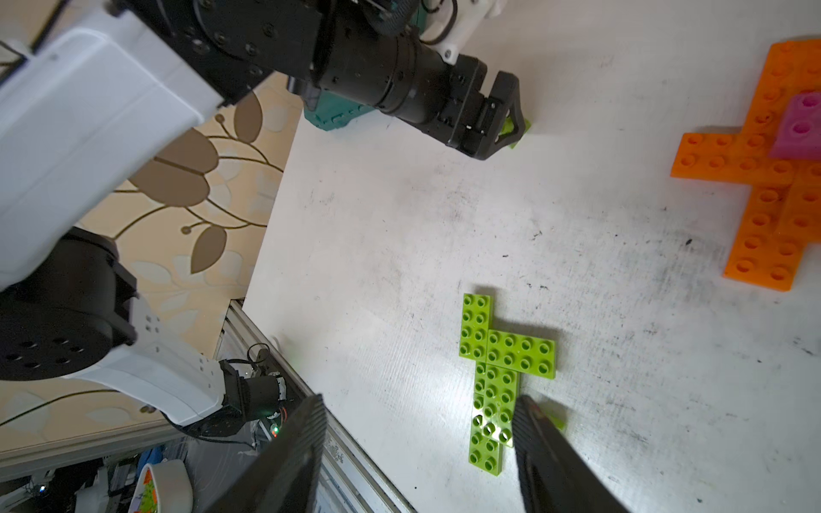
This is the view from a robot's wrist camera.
* **the green brick at 520,353 along-axis offset from the gripper tips (centimeters):** 14
* **the green brick at 520,353 L-R distance from jaws (centimeters; use signs: + is left):** -10
